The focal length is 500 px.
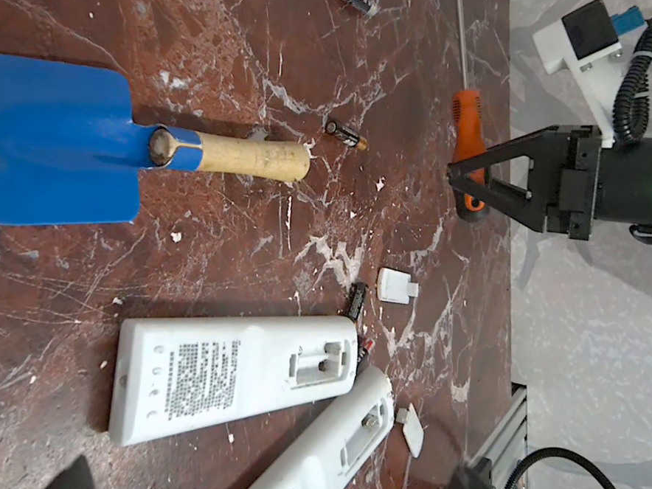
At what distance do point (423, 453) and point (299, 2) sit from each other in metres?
0.409

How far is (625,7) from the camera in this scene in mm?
729

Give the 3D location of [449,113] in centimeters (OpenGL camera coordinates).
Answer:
(12.9, 13.4, -54.8)

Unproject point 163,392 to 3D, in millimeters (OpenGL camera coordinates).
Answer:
(-73, -61, -217)

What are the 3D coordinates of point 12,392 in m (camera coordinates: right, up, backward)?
(-0.119, -0.052, -0.178)

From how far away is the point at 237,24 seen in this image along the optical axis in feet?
0.887

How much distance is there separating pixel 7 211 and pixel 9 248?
0.054ft

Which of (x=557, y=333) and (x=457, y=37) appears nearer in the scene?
(x=457, y=37)

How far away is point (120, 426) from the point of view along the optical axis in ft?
0.675

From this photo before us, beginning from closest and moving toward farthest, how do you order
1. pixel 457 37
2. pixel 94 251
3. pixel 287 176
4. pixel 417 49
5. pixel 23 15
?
1. pixel 23 15
2. pixel 94 251
3. pixel 287 176
4. pixel 417 49
5. pixel 457 37

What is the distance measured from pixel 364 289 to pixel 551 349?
0.557m

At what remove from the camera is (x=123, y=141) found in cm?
20.0

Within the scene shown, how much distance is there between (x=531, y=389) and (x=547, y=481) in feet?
0.447

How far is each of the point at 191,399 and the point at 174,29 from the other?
16.8 cm

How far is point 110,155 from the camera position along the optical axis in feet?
0.639

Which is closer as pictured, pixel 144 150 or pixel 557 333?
pixel 144 150

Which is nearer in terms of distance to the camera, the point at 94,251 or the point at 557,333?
the point at 94,251

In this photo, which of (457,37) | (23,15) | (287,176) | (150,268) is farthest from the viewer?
(457,37)

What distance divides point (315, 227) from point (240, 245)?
0.075m

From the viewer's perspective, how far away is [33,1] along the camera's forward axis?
0.574 ft

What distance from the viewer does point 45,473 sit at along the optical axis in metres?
0.191

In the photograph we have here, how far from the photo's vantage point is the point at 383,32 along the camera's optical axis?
41.7 cm

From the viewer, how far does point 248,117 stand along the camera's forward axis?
0.282 metres
